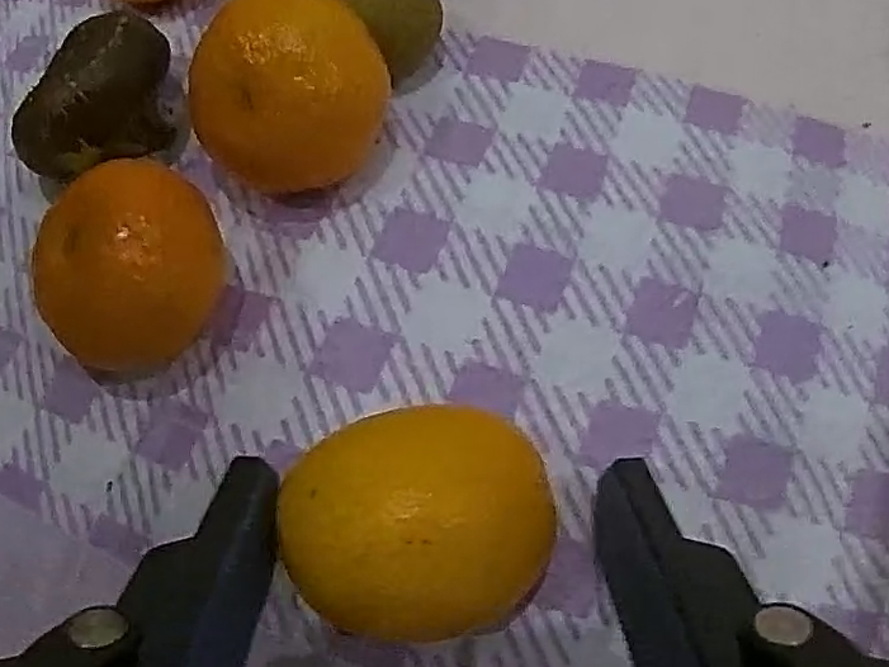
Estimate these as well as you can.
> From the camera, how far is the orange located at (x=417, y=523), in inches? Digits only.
3.9
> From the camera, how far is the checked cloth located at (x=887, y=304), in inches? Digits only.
5.5
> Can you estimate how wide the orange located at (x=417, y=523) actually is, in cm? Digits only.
4.0
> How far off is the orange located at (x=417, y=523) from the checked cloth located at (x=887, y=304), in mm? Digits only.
107
